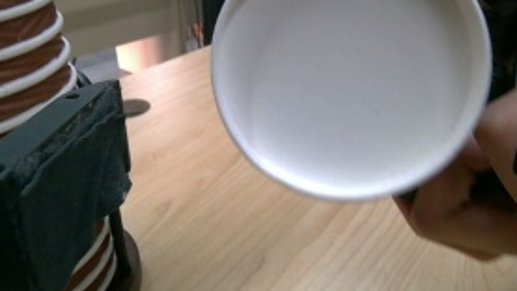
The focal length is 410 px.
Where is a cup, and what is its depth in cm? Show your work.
Position in the image: (353, 47)
Edge pixels: (211, 62), (489, 62)
Size in pixels = 489 - 211 = 278 px
Physical size ≈ 5.3 cm
Distance from the camera = focal length × physical size / size in pixels = 410 × 5.3 / 278 = 7.8 cm
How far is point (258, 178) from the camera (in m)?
0.345
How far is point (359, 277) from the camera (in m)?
0.252
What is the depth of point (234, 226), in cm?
29.2
